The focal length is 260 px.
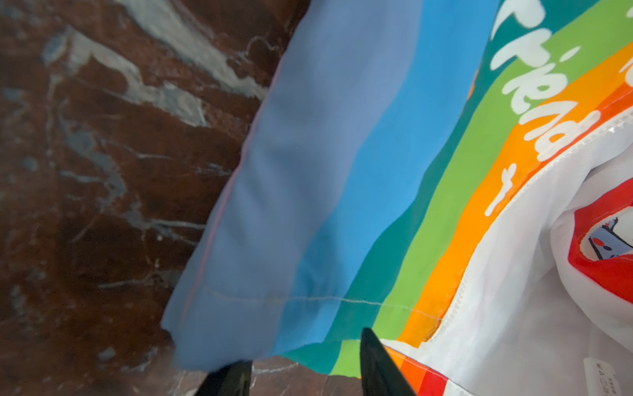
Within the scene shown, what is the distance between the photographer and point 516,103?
0.434ft

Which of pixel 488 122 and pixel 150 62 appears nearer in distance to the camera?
pixel 150 62

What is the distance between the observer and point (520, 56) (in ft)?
0.374

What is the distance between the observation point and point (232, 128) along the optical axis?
0.082 meters

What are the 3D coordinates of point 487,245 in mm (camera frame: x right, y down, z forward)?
(119, 31, 188)

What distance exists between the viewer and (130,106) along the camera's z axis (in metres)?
0.067

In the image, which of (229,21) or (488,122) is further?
(488,122)

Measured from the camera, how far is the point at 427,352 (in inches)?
7.44

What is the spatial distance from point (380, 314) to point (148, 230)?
115mm

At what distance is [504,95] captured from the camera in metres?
0.126

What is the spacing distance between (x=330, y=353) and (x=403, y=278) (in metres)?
0.051

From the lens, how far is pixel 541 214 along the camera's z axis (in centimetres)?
22.1

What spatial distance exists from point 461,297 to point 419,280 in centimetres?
6.3

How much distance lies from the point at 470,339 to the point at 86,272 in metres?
0.260

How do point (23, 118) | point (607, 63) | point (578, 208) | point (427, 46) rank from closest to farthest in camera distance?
point (23, 118)
point (427, 46)
point (607, 63)
point (578, 208)

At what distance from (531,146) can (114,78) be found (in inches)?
7.90

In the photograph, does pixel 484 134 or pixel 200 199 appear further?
pixel 484 134

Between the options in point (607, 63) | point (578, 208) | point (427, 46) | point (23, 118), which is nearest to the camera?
point (23, 118)

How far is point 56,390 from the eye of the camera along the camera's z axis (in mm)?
75

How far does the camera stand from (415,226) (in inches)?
5.05

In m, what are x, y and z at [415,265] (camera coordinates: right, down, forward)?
(0.053, 0.034, 0.143)

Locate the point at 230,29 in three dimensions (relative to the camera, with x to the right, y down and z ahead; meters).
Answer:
(-0.025, -0.046, 0.075)

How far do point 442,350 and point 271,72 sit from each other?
0.709 feet
